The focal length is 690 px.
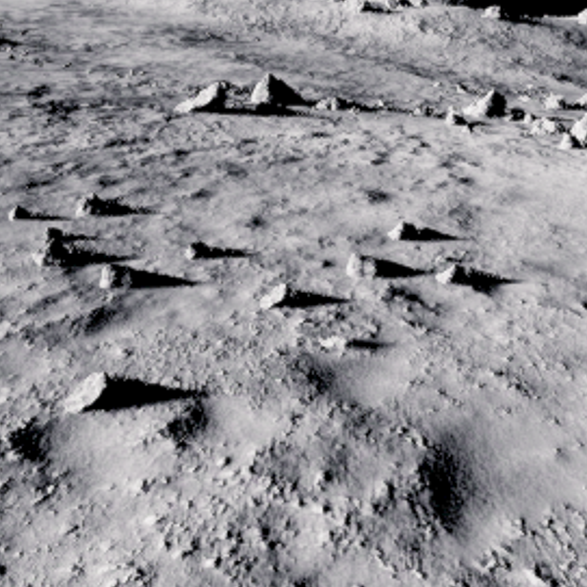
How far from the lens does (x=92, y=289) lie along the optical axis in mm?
8172

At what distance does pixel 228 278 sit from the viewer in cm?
848

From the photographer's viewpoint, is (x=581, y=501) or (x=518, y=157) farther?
(x=518, y=157)

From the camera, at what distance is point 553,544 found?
4038 millimetres

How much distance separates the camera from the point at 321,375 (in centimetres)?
608

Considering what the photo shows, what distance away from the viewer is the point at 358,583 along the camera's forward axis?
3863 mm

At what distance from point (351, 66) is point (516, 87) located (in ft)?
47.3

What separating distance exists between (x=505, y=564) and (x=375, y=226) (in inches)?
286

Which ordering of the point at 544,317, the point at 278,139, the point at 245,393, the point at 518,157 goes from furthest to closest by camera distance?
the point at 278,139, the point at 518,157, the point at 544,317, the point at 245,393

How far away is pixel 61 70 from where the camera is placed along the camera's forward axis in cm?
3709

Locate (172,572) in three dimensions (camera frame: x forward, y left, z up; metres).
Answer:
(4.03, 0.60, -1.46)

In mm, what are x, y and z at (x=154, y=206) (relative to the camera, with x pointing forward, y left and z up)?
(11963, 2191, 1488)

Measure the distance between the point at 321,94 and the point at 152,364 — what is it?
111 feet

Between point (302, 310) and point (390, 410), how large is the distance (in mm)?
2217

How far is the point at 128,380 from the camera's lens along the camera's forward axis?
20.1 feet

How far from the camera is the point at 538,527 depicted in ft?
13.7

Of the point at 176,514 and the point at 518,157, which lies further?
the point at 518,157

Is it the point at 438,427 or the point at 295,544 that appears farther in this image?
the point at 438,427

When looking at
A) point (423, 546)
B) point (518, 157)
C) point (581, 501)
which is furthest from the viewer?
point (518, 157)

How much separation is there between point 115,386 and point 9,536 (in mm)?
1754

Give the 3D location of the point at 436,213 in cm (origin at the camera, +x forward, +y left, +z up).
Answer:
(1151, -247, 139)

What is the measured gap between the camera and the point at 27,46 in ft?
169

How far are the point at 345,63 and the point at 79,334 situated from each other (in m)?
57.4
